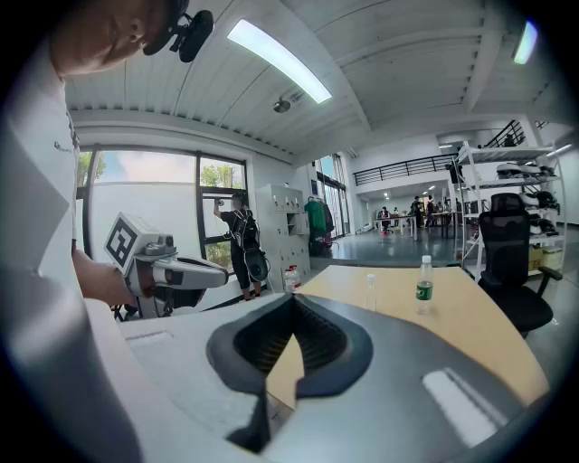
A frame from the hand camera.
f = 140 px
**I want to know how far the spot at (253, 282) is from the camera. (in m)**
1.89 metres

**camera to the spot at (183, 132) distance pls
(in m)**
1.41 metres

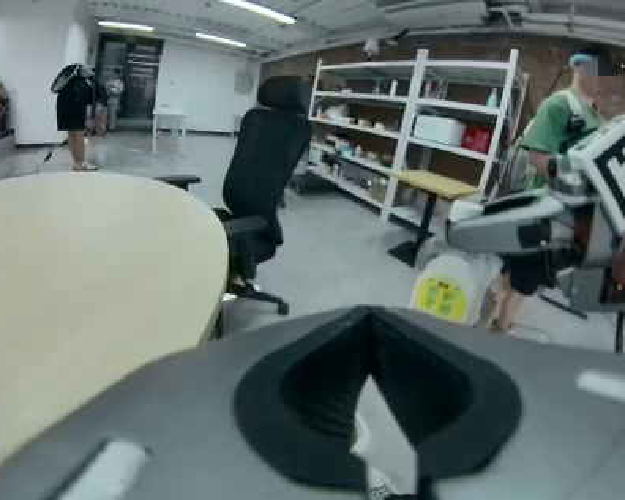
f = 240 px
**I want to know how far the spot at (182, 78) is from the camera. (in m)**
4.62 metres

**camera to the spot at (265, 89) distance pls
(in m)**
0.96 metres

